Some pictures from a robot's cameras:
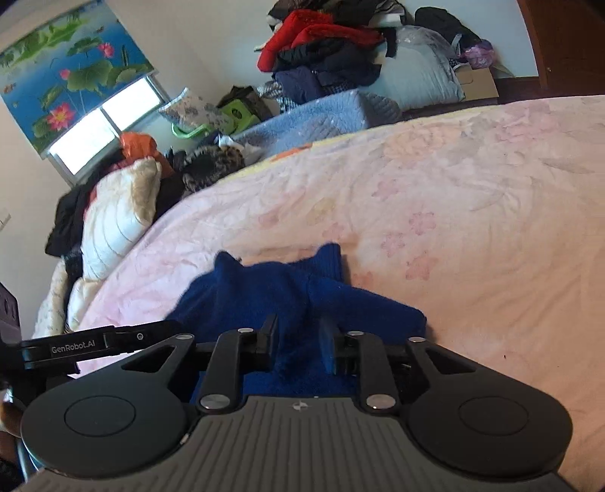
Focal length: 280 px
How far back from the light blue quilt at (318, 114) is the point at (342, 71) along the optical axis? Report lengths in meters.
0.533

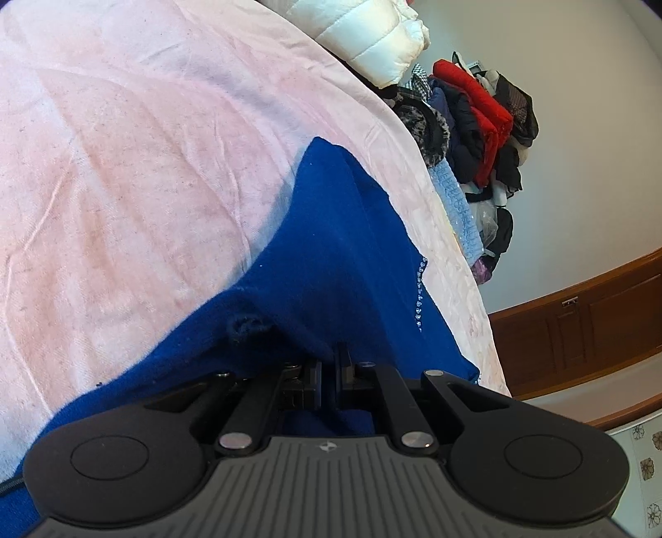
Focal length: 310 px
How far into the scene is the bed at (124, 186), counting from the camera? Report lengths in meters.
0.101

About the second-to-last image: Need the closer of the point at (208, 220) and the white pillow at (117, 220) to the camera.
point at (208, 220)

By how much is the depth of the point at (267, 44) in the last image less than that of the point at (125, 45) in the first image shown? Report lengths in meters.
1.301

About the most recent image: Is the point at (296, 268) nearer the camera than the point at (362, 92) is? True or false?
true

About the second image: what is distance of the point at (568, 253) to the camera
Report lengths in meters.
1.715

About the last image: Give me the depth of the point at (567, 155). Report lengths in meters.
1.521

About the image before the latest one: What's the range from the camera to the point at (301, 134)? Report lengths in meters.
0.552

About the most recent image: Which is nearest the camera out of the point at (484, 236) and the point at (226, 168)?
point at (226, 168)

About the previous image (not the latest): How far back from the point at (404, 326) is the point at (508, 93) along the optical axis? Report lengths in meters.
0.954

